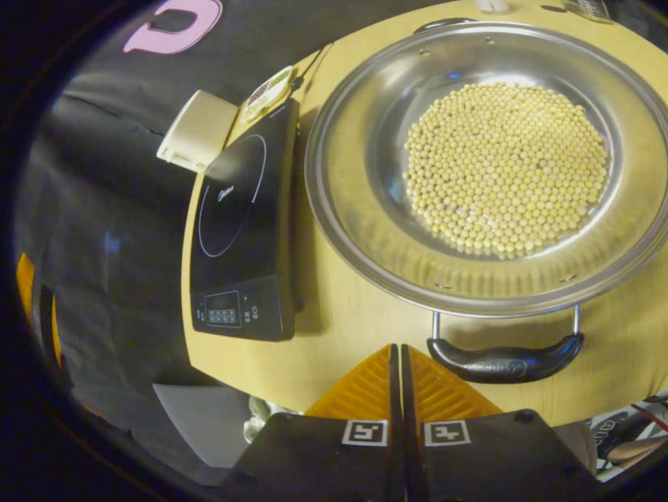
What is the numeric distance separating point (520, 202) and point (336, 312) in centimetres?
21.4

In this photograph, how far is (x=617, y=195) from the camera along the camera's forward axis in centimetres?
9.5

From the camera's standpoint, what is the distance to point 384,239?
192 millimetres

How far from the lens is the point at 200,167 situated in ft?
1.872

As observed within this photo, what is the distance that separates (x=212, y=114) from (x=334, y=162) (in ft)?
1.819

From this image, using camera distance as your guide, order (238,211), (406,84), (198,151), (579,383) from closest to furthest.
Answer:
(579,383), (406,84), (238,211), (198,151)

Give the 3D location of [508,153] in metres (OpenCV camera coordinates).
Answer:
(0.139, -0.094, 0.163)

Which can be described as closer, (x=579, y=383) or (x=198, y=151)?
(x=579, y=383)

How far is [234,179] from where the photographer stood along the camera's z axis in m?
0.350

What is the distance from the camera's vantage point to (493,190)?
17.0cm

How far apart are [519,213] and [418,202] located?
87mm

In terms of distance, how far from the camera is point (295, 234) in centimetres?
32.4

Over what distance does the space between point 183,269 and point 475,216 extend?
679mm

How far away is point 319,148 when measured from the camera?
0.691ft

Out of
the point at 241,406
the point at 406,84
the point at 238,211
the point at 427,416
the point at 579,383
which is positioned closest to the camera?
the point at 427,416

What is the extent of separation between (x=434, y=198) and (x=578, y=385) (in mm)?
222

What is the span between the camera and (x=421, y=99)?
212mm

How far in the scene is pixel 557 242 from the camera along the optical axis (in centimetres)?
13.1

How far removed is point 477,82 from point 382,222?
199 millimetres

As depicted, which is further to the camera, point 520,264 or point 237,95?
point 237,95

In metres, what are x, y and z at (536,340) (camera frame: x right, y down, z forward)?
(0.145, 0.079, 0.137)

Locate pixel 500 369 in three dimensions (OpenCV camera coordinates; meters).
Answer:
(0.092, 0.082, 0.113)

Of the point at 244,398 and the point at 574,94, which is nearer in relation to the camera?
the point at 574,94
